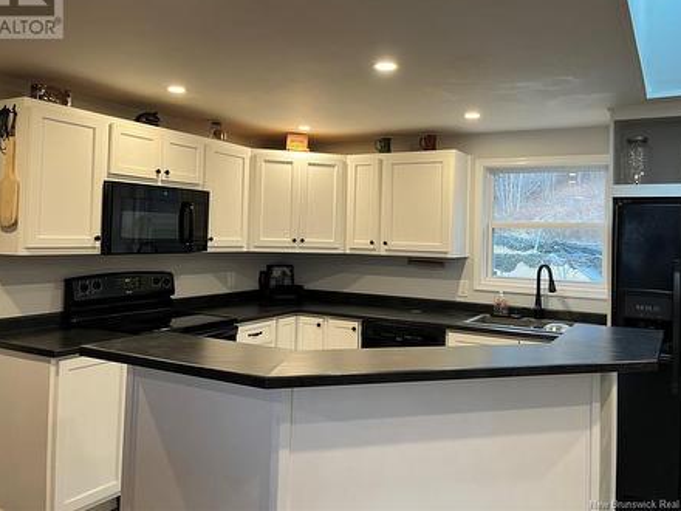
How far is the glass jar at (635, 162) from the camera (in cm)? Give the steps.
Edges: (637, 135), (635, 184)
Actual size ~ 30.2 cm
Apparent size = sqrt((637 - 635)**2 + (184 - 135)**2) = 49 px
Focal length ~ 550 px
Depth = focal length * actual size / apparent size = 550 * 30.2 / 49 = 339.0 cm
